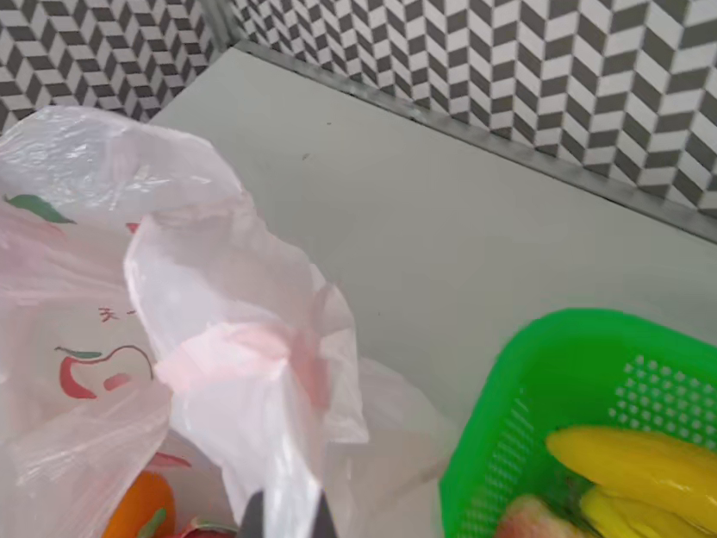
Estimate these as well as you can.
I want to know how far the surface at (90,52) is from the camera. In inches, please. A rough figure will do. Around 27 in.
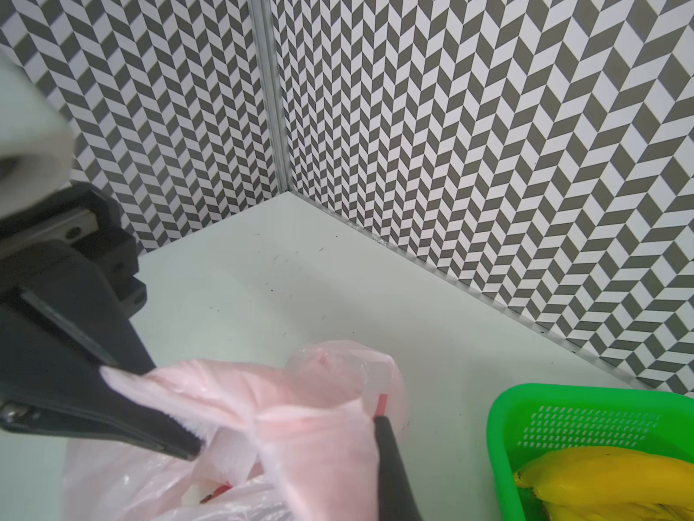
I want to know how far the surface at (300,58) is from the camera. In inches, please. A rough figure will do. Around 23 in.
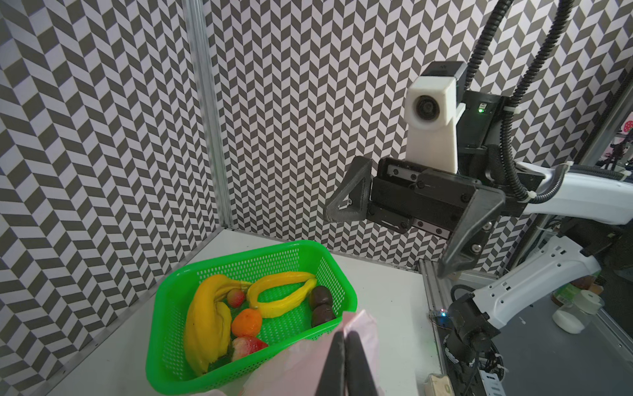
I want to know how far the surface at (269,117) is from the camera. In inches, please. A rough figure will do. Around 25 in.
